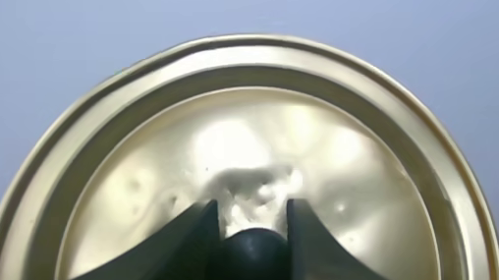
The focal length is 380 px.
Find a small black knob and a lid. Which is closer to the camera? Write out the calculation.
Small black knob: at (249, 266), depth ≈ 10.9 cm
Lid: at (250, 122), depth ≈ 14.9 cm
Comparison: 10.9 < 14.9
Answer: small black knob
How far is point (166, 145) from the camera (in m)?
0.145
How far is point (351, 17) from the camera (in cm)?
35.4
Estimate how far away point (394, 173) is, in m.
0.146
